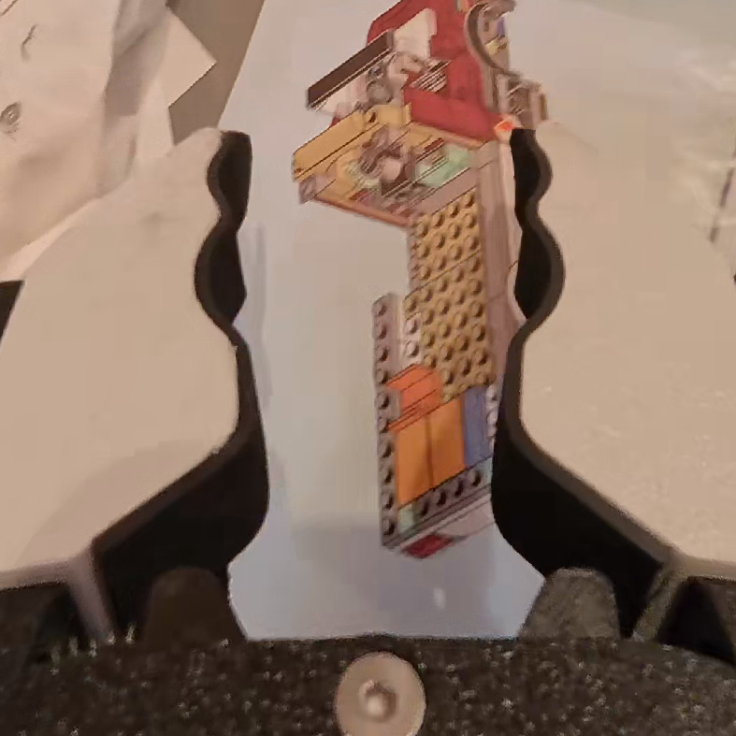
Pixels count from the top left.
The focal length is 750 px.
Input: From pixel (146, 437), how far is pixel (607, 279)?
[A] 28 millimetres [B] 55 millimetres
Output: B
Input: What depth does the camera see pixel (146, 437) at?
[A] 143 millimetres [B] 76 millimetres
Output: B
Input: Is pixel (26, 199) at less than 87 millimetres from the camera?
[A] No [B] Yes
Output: A
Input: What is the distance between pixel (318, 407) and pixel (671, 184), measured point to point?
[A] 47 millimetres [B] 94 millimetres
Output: B
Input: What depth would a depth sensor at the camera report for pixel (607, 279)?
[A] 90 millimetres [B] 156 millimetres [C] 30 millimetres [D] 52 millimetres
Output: A
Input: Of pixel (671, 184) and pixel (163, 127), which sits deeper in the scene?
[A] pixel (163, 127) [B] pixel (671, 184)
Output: A
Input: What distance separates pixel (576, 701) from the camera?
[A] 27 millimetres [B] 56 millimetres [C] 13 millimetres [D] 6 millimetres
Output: B
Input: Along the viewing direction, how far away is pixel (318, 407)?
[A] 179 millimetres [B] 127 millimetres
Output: A
